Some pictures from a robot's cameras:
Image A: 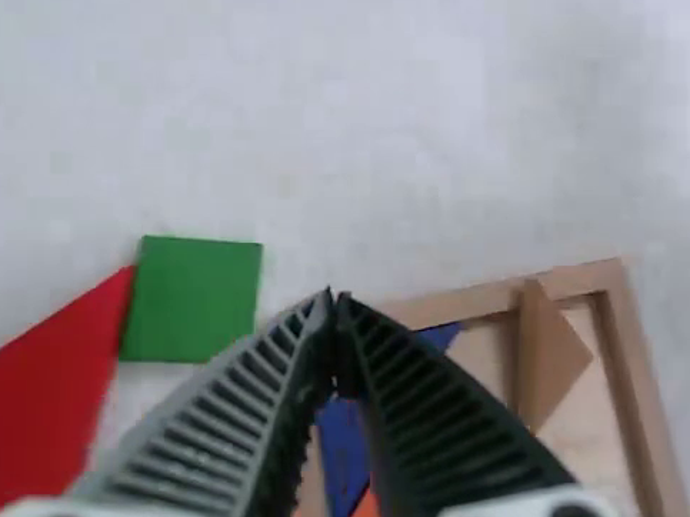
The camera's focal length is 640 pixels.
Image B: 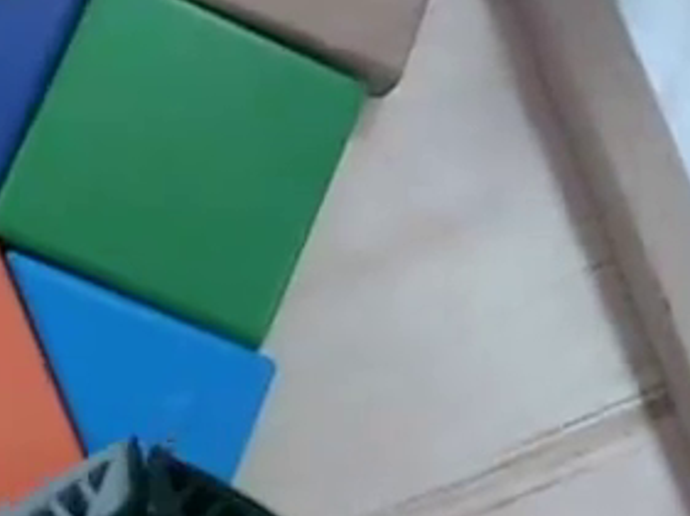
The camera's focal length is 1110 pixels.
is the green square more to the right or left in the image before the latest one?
left
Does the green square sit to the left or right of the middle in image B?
left
